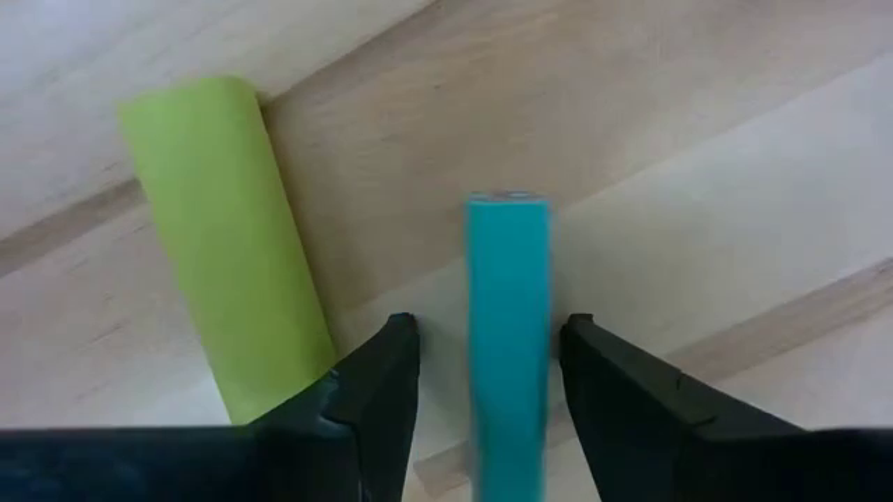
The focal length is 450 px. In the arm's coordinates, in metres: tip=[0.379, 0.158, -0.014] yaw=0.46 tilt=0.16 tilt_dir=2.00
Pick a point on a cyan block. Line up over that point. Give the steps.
Cyan block: pixel (508, 335)
Where the gripper would land: (492, 334)
Error right in the image: about 0.000 m
Error up in the image: about 0.008 m
Image right, in the arm's axes = (cos(yaw), sin(yaw)) = (cos(0.46), sin(0.46)) = (0.896, 0.444)
Image up, in the arm's axes = (-sin(yaw), cos(yaw)) = (-0.444, 0.896)
Move = error right * image right + error up * image up = 0.000 * (0.896, 0.444) + 0.008 * (-0.444, 0.896) = (-0.004, 0.007) m
New position = tip + move = (0.379, 0.158) + (-0.004, 0.007) = (0.375, 0.165) m
Distance to move = sqrt((-0.004)^2 + 0.007^2) = 0.008 m
Lined up to begin with (within 0.02 m)? 0.008 < 0.02, so yes
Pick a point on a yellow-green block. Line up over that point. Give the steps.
Yellow-green block: pixel (223, 239)
Where the gripper would land: (492, 334)
Error right in the image: about -0.053 m
Error up in the image: about 0.026 m
Image right, in the arm's axes = (cos(yaw), sin(yaw)) = (cos(0.46), sin(0.46)) = (0.896, 0.444)
Image up, in the arm's axes = (-sin(yaw), cos(yaw)) = (-0.444, 0.896)
Move = error right * image right + error up * image up = -0.053 * (0.896, 0.444) + 0.026 * (-0.444, 0.896) = (-0.059, 0.000) m
New position = tip + move = (0.379, 0.158) + (-0.059, 0.000) = (0.320, 0.158) m
Distance to move = sqrt((-0.059)^2 + 0.000^2) = 0.059 m
Lined up to begin with (within 0.02 m)? 0.059 >= 0.02, so no
